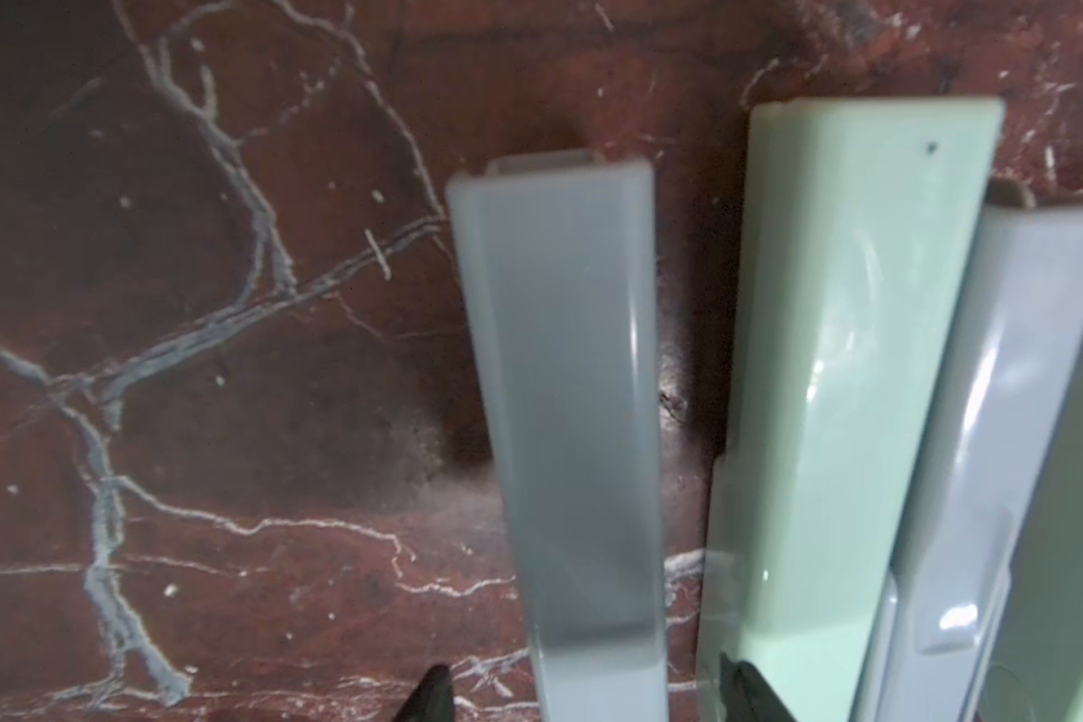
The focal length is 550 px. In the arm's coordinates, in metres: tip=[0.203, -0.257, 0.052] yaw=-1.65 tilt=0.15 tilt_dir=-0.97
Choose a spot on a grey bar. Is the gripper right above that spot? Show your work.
Grey bar: at (570, 438)
Where the gripper would land: (583, 641)
Offset right in the picture ≈ -0.002 m
Offset up in the picture ≈ 0.041 m
Picture right, in the arm's axes = (cos(yaw), sin(yaw)) = (cos(-1.65), sin(-1.65)) = (-0.079, -0.997)
Picture up, in the arm's axes = (-sin(yaw), cos(yaw)) = (0.997, -0.079)
Move = offset right × picture right + offset up × picture up = -0.002 × (-0.079, -0.997) + 0.041 × (0.997, -0.079) = (0.041, -0.001) m
Goal = tip + move = (0.203, -0.257) + (0.041, -0.001) = (0.244, -0.258) m
Distance to move = √(0.041² + (-0.001)²) = 0.041 m
Lined up (within 0.02 m)? 0.041 ≥ 0.02, so no
